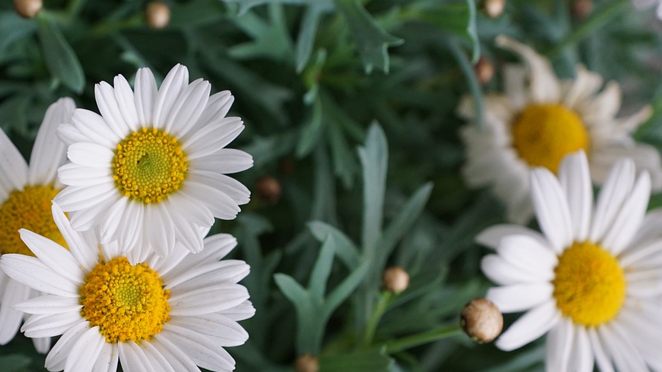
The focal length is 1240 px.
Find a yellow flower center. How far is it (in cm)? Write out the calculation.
Position in the image: (125, 301)
Opposite edges: (84, 278), (165, 322)
Apparent span = sqrt((165 - 84)^2 + (322 - 278)^2) = 92 px
Physical span ≈ 1.5 cm
Depth = focal length * physical span / apparent span = 1240 * 1.5 / 92 = 20.2 cm
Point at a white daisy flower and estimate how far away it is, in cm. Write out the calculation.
Position in the image: (134, 313)
Opposite edges: (1, 264), (246, 337)
Apparent span = sqrt((246 - 1)^2 + (337 - 264)^2) = 256 px
Physical span ≈ 4.1 cm
Depth = focal length * physical span / apparent span = 1240 * 4.1 / 256 = 19.9 cm
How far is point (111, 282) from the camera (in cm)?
20.0
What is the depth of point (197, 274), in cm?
20.0
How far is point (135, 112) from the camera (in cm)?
20.1
